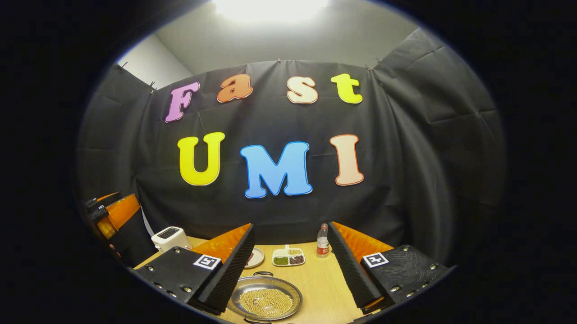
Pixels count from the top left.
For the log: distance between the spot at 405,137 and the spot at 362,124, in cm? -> Straight line: 30.0 cm.
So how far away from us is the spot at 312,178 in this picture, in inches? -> 29.8 in from the camera.
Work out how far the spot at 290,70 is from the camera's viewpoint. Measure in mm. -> About 844 mm.
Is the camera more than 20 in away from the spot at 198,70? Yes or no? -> Yes
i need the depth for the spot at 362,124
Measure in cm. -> It's roughly 79.6 cm from the lens.
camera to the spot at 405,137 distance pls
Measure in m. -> About 0.659 m from the camera.
